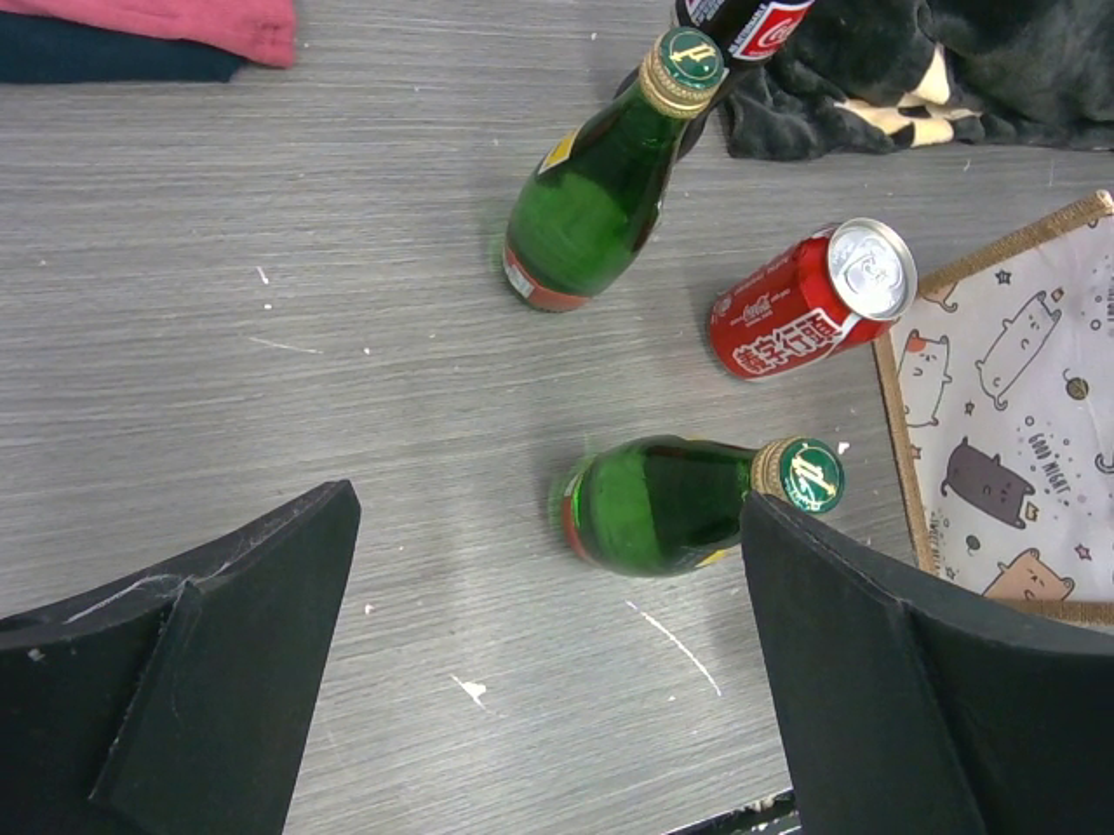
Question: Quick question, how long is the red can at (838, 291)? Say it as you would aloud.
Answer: Twelve centimetres.

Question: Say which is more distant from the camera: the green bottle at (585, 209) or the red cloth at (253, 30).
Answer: The red cloth.

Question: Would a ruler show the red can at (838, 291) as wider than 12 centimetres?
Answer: No.

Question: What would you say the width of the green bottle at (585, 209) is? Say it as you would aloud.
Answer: Five centimetres.

